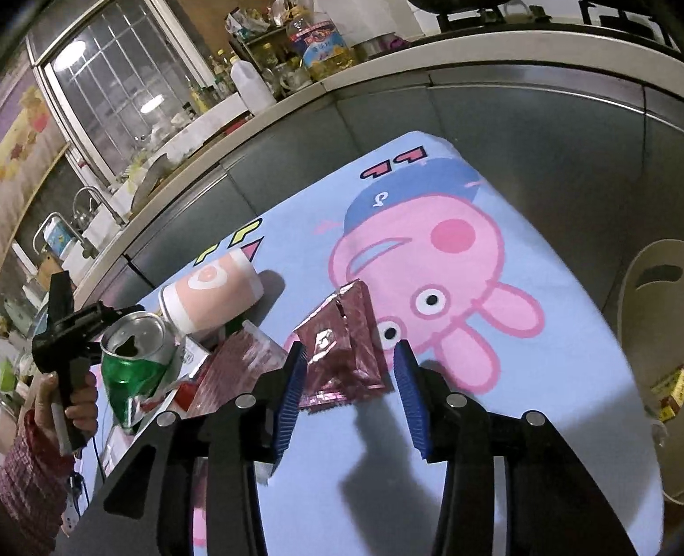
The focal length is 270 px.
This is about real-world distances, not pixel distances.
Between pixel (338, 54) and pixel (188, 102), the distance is 72.3cm.
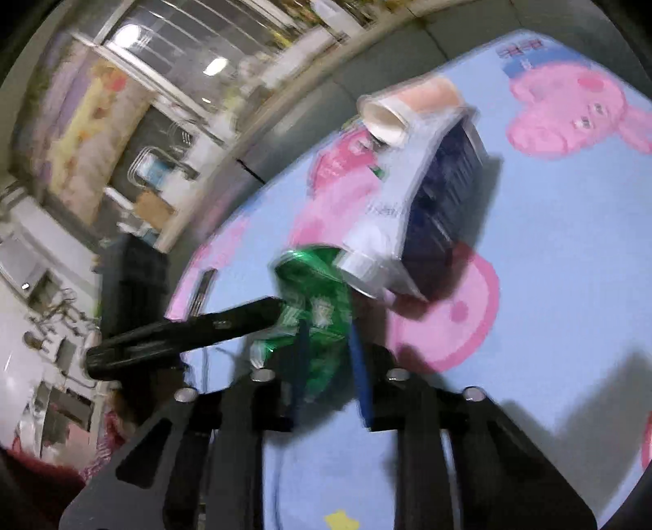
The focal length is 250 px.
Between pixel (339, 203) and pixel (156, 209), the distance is 140.5cm.
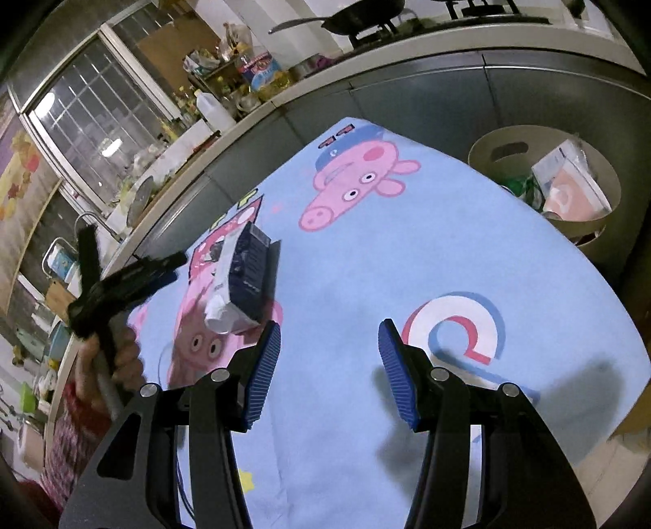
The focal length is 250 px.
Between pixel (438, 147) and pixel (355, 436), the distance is 60.3cm.
